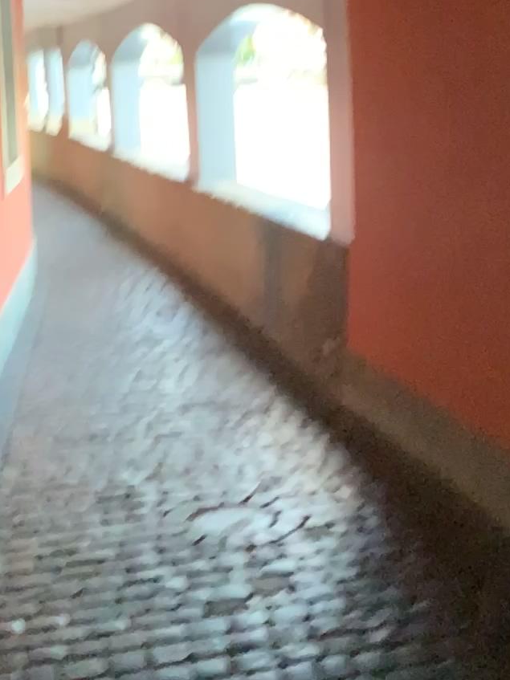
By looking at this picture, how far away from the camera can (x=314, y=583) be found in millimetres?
3523

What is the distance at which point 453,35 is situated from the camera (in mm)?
3940

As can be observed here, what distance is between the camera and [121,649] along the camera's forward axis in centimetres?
321

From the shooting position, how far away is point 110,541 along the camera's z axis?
12.7 feet

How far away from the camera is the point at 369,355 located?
16.5 ft

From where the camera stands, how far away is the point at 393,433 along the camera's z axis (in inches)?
186

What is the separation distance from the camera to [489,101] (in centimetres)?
374

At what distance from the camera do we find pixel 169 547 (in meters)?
3.80

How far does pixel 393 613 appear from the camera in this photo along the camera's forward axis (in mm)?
3338
